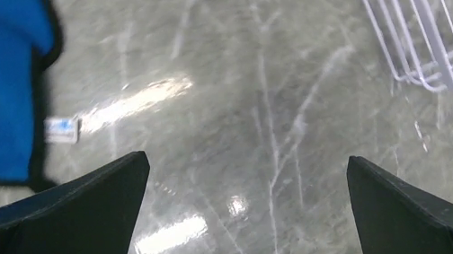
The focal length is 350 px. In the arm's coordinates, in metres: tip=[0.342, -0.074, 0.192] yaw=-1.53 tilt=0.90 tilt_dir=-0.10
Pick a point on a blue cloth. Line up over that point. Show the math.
Blue cloth: pixel (5, 56)
Spot straight below the gripper: (222, 140)
Gap right in the picture ≈ -0.171 m
Gap up in the picture ≈ 0.066 m
Picture right, in the arm's axes = (cos(yaw), sin(yaw)) = (cos(-1.53), sin(-1.53)) = (0.041, -0.999)
Picture up, in the arm's axes = (-sin(yaw), cos(yaw)) = (0.999, 0.041)
Move = gap right × picture right + gap up × picture up = -0.171 × (0.041, -0.999) + 0.066 × (0.999, 0.041) = (0.059, 0.174) m
New position = tip + move = (0.342, -0.074) + (0.059, 0.174) = (0.401, 0.100) m
Length of the move = √(0.059² + 0.174²) = 0.184 m
Lined up already (within 0.02 m)? 0.184 ≥ 0.02, so no
